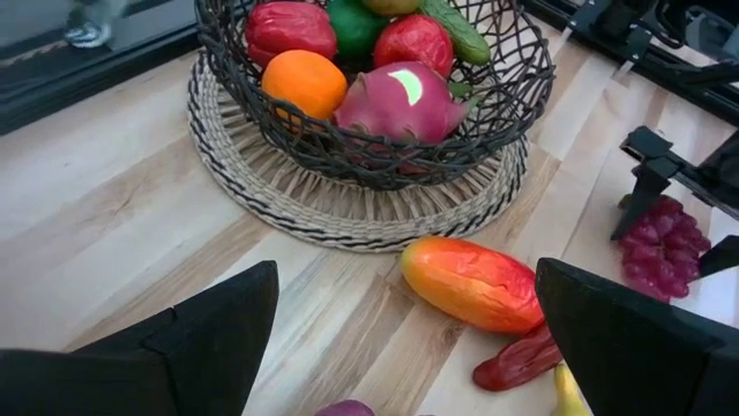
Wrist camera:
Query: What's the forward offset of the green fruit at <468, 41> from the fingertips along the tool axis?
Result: Roughly 35.2cm ahead of the tips.
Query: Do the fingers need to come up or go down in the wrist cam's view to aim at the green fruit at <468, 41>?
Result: Up, in the image.
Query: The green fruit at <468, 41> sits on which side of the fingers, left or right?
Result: Pretty sure it's right.
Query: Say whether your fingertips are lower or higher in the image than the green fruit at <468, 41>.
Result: The fingertips are lower in the image.
